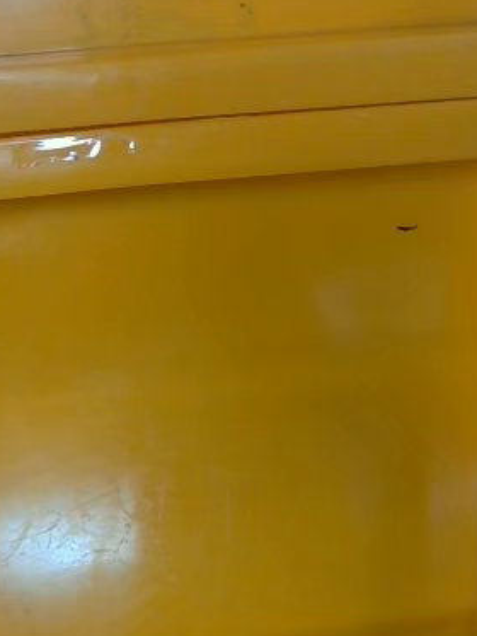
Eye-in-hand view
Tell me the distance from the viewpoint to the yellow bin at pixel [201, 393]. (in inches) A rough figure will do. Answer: 11 inches.
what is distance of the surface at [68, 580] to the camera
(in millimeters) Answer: 290 millimeters.
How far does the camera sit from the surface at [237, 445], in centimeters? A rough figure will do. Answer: 28 centimeters.
